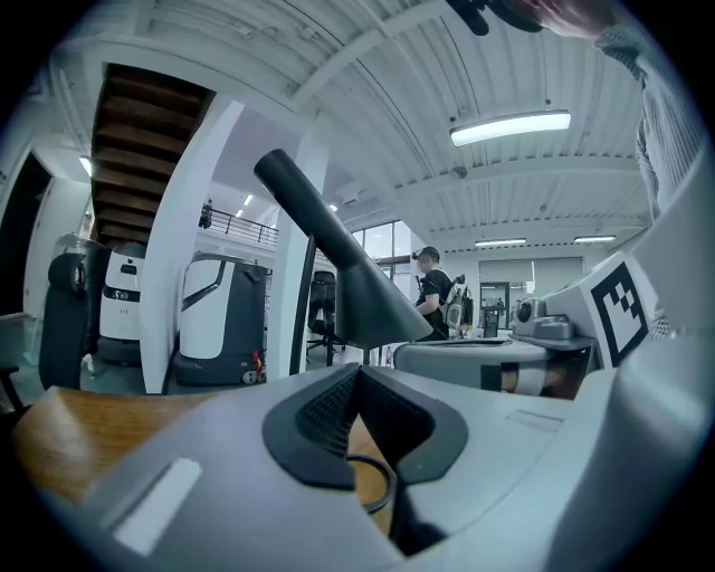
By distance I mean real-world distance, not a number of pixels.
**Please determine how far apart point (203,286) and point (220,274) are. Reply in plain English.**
As the crow flies, point (203,286) to point (220,274) is 16.2 centimeters.

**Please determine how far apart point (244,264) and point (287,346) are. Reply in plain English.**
As the crow flies, point (244,264) to point (287,346) is 76.9 centimeters.

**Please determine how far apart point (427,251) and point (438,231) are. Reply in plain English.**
As the crow flies, point (427,251) to point (438,231) is 315.0 centimeters.

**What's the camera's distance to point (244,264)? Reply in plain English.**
Point (244,264) lies at roughly 123.4 centimeters from the camera.

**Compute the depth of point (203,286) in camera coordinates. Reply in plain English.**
The scene depth at point (203,286) is 102.3 centimeters.

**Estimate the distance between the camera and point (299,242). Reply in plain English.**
Relative to the camera, point (299,242) sits at a depth of 114.2 centimeters.

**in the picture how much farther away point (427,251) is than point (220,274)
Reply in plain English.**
The extra depth of point (427,251) over point (220,274) is 30.0 centimeters.

